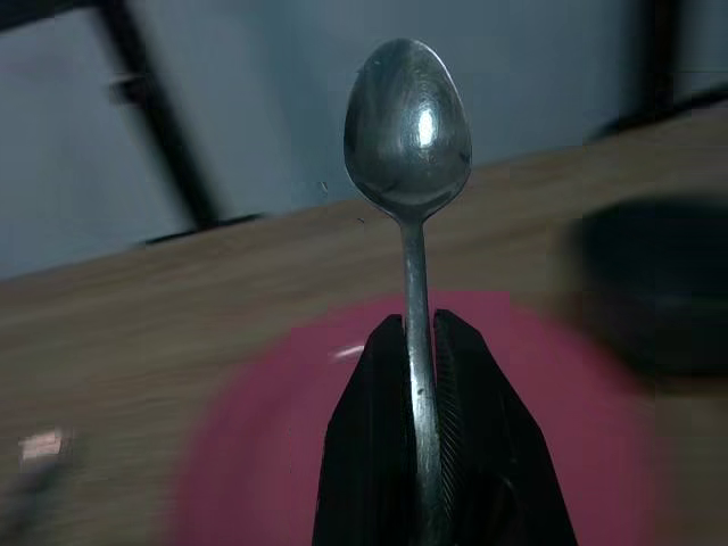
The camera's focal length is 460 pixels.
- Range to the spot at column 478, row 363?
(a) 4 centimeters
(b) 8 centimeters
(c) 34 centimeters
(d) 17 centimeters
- (b)
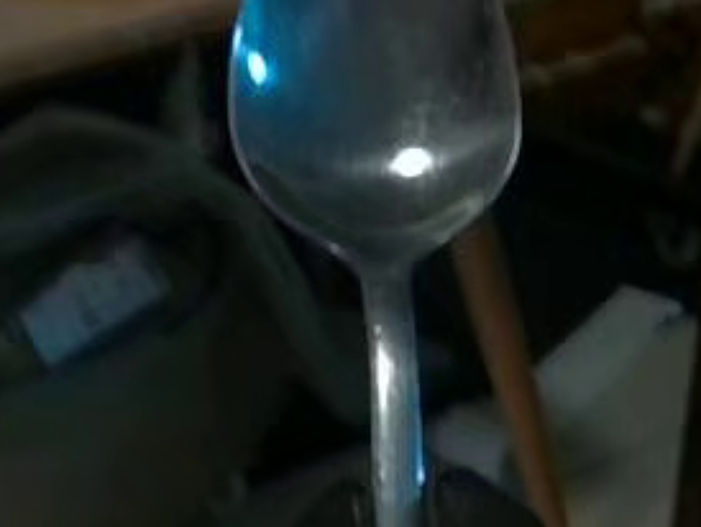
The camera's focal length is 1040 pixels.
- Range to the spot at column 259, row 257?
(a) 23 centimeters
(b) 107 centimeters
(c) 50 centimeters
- (b)
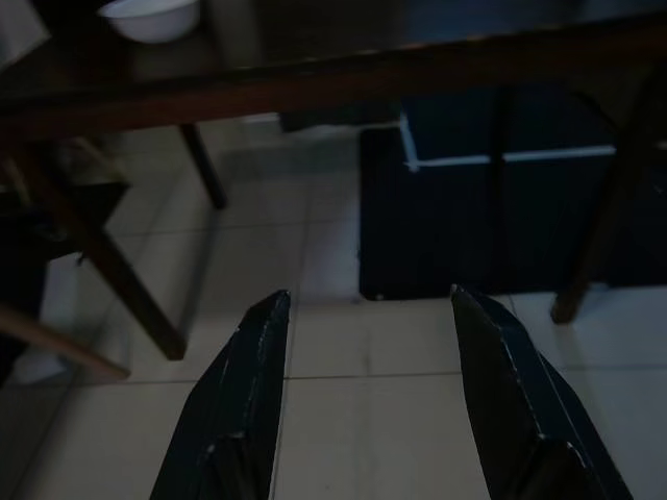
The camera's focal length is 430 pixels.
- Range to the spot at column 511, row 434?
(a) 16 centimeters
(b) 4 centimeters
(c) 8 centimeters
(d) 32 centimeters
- (c)
